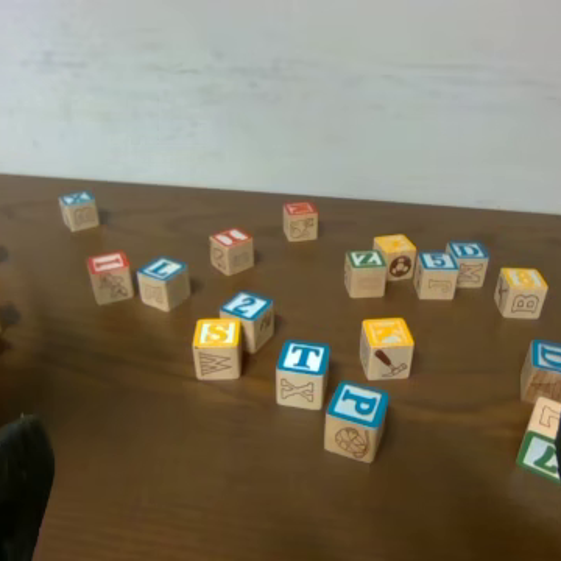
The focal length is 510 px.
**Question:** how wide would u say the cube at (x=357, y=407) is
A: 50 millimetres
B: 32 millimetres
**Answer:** B

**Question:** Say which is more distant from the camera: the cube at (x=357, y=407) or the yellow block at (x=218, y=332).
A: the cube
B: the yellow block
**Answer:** B

